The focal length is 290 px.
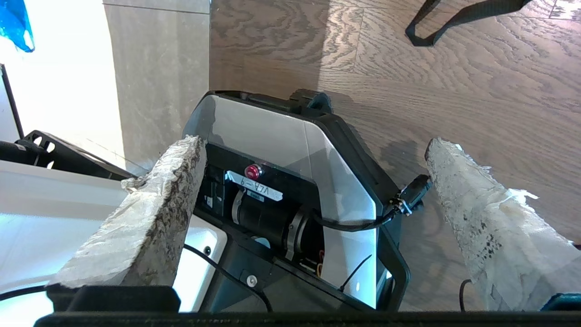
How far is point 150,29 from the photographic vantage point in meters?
0.948

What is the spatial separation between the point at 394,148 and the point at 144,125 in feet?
3.118

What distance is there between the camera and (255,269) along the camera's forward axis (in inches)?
16.88

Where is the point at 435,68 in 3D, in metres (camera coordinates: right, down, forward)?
(0.271, -0.186, 0.554)

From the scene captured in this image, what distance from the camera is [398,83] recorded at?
1.959 ft

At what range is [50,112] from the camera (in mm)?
1615

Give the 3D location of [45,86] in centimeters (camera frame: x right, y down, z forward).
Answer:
(-132.1, -43.0, 155.1)

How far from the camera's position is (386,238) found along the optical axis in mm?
464

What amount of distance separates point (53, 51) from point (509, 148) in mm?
1827

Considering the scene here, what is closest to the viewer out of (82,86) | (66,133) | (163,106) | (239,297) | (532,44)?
(239,297)

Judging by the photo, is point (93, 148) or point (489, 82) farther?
point (93, 148)

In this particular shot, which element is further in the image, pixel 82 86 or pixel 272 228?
pixel 82 86

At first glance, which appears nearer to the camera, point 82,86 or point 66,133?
point 82,86

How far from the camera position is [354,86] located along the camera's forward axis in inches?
25.51

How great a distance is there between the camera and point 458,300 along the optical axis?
2.269 ft

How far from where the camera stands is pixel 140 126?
3.795 ft

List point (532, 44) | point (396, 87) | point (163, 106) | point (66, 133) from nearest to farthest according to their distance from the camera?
point (532, 44), point (396, 87), point (163, 106), point (66, 133)

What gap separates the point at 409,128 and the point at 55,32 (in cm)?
157.9

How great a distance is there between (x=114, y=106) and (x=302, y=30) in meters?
0.952

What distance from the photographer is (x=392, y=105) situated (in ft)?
2.020

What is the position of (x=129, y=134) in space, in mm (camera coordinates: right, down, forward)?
(-687, -133, 1227)

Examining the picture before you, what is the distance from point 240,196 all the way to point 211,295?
25.9cm

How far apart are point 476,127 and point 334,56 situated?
32.1 cm
